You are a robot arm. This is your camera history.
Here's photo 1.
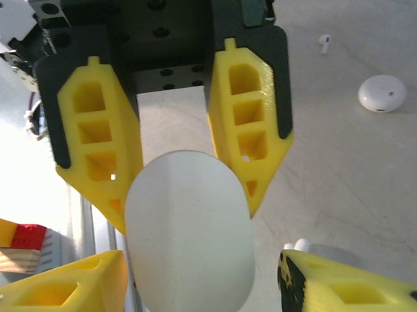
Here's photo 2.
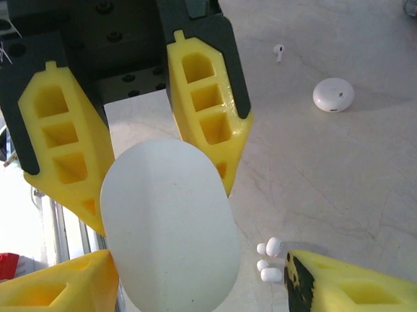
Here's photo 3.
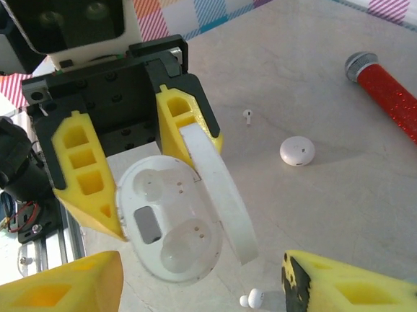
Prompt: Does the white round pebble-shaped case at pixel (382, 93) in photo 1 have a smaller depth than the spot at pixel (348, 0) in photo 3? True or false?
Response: true

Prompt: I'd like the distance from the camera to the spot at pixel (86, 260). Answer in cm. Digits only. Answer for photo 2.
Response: 8.0

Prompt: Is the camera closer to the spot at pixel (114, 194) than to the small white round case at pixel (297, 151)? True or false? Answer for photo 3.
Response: true

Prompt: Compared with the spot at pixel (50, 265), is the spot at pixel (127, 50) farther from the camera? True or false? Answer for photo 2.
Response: false

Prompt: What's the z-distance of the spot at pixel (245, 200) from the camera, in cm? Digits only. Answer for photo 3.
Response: 40.3

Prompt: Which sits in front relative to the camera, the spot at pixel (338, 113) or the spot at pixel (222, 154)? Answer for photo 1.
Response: spot at pixel (222, 154)

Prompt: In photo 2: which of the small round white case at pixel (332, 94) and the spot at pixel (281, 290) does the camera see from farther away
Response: small round white case at pixel (332, 94)

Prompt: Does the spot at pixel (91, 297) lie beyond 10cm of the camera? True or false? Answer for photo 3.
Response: false

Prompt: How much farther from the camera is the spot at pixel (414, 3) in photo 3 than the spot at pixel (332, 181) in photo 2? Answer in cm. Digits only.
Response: 22.4

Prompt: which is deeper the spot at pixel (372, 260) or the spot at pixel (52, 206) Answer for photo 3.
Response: spot at pixel (52, 206)

